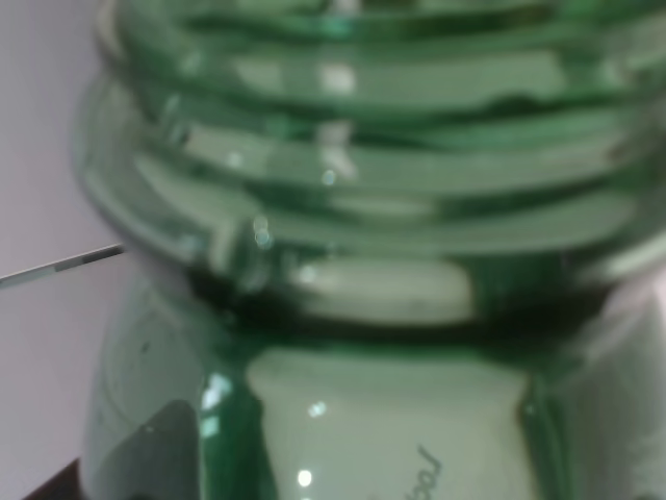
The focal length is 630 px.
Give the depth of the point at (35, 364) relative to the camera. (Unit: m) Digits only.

0.363

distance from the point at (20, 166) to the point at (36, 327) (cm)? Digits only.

9.1

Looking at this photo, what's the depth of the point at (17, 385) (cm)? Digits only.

35.9

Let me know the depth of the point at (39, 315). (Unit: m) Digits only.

0.366

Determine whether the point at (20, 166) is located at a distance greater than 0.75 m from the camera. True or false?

false

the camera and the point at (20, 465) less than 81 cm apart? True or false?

true

